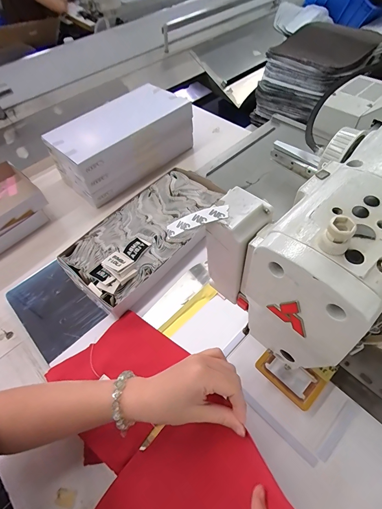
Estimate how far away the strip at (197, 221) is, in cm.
25.5
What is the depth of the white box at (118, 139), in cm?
69.7
